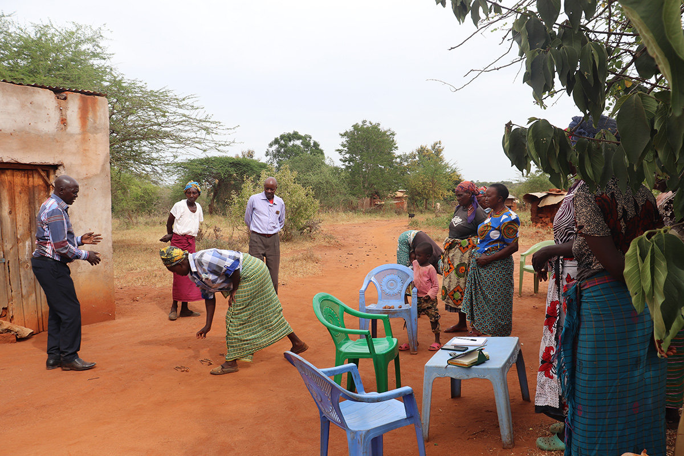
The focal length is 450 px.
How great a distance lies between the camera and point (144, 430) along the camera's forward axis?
3342 mm

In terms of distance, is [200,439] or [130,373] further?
[130,373]

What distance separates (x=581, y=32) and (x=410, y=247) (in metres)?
4.30

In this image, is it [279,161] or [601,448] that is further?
[279,161]

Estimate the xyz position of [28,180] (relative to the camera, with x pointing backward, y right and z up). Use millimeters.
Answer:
(-5633, -3917, 588)

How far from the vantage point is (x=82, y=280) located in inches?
238

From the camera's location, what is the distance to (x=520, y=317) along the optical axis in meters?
6.35

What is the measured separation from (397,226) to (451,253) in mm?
18232

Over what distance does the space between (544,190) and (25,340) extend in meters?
26.3

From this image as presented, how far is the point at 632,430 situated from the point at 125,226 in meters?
22.9

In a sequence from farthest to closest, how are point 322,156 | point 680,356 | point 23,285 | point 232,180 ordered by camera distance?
1. point 322,156
2. point 232,180
3. point 23,285
4. point 680,356

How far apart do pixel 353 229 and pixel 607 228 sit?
19.9 metres

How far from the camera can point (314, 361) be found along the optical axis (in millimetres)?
4742

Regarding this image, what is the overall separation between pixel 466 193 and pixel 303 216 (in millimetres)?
10223

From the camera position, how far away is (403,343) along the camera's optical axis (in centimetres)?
527

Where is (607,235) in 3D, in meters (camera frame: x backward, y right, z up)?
(-2.06, 1.21, -0.03)

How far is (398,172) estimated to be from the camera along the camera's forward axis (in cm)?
3669

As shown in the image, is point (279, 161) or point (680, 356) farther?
point (279, 161)

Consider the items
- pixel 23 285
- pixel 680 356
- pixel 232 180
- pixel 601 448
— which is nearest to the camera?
pixel 601 448

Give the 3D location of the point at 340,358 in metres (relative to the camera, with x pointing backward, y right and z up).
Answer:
(-3.72, -0.01, -1.08)

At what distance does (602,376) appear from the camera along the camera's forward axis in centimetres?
218

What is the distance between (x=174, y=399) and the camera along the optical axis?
3893 mm

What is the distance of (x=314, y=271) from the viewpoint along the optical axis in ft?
33.6
